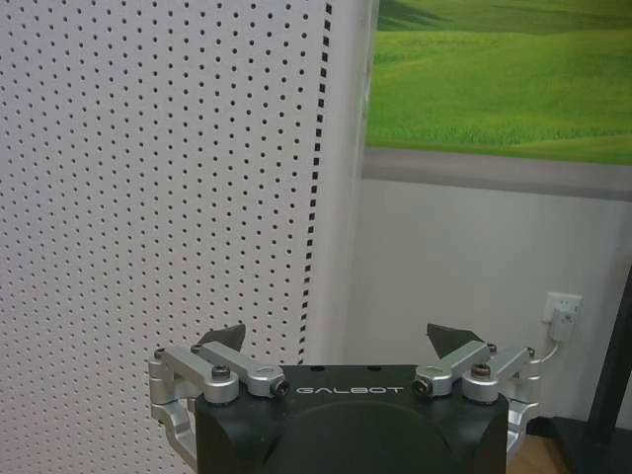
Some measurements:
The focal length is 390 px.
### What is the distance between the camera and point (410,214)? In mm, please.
1021

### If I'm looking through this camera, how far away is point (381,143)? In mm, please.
991

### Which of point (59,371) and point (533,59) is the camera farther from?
point (533,59)

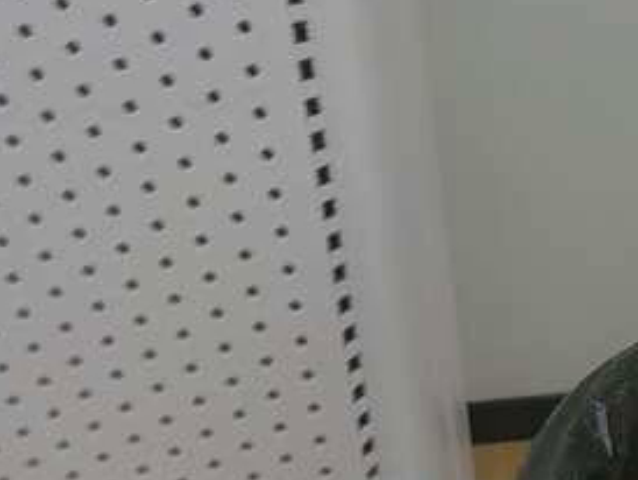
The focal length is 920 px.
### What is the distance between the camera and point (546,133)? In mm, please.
1007

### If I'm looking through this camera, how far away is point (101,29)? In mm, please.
372

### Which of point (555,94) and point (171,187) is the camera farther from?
point (555,94)

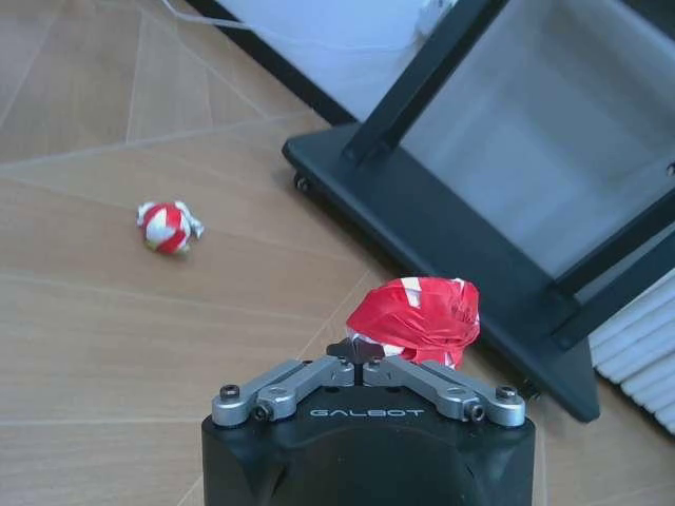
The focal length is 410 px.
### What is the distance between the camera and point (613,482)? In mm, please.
690

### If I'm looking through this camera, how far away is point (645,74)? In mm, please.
807

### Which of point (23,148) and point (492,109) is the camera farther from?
point (492,109)

